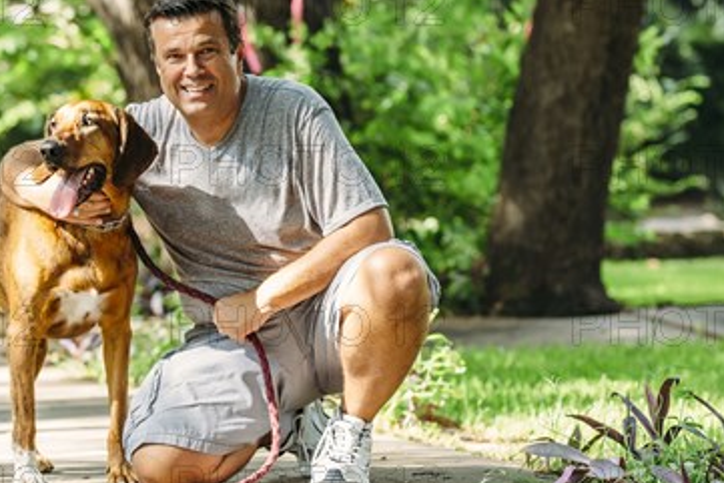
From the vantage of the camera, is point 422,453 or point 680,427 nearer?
point 680,427

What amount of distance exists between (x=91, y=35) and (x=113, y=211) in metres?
7.98

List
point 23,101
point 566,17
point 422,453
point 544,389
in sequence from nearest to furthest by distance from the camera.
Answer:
point 422,453, point 544,389, point 566,17, point 23,101

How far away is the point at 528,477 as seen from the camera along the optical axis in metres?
5.49

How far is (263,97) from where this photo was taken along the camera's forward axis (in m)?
5.64

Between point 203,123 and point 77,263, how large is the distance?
24.2 inches

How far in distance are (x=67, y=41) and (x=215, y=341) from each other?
29.5 feet

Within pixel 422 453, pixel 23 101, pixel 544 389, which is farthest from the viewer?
pixel 23 101

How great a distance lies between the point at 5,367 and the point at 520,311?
3379 millimetres

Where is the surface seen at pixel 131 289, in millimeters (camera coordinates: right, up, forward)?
(-758, -158, 5567)

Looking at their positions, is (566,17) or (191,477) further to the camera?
(566,17)

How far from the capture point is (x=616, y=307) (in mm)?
11353

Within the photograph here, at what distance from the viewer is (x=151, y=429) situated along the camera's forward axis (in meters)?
5.43

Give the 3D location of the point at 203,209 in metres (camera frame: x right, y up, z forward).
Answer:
(-0.52, 0.11, 5.61)

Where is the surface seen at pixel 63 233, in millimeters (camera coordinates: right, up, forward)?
(-952, 26, 5397)

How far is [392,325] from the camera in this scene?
5257 millimetres

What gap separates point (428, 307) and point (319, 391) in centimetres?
61

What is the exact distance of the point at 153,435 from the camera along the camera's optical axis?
540 centimetres

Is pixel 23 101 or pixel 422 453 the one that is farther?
pixel 23 101

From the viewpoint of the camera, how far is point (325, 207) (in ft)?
17.9

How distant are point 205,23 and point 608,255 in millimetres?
15037

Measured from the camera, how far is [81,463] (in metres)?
6.26

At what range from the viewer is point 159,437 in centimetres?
538
